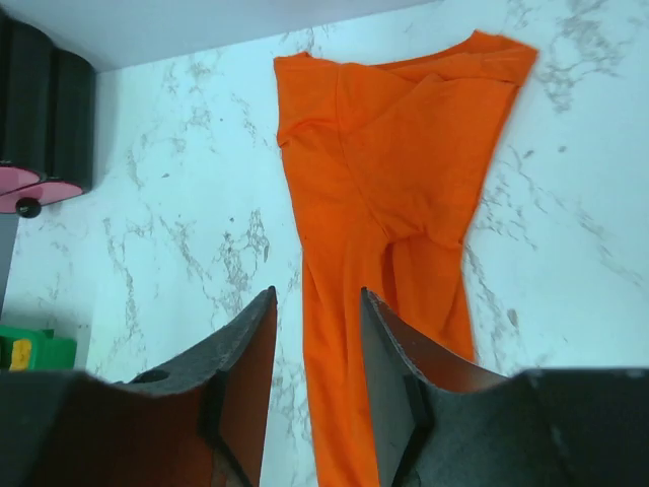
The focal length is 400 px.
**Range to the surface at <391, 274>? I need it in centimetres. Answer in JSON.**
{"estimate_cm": 37}

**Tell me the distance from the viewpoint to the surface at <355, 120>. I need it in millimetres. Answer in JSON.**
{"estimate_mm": 403}

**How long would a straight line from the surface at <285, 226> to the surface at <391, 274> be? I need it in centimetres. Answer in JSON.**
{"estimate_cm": 13}

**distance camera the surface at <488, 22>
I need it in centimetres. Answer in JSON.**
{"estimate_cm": 38}

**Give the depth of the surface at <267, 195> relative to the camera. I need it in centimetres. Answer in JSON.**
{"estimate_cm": 45}

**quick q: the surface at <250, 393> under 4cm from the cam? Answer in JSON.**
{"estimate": false}

